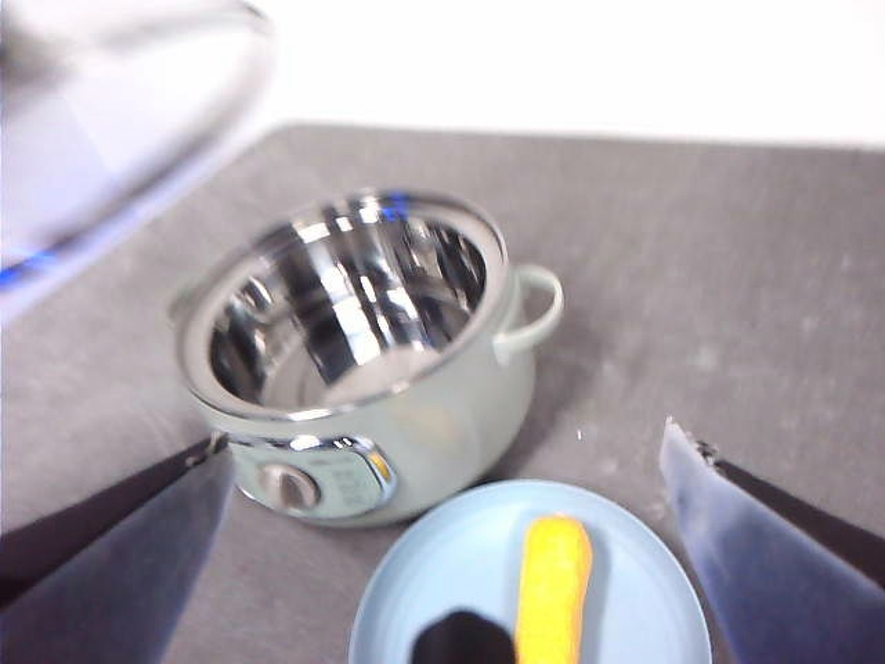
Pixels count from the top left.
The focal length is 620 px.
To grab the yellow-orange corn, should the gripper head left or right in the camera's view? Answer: right
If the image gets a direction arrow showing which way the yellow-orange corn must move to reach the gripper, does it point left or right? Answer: left
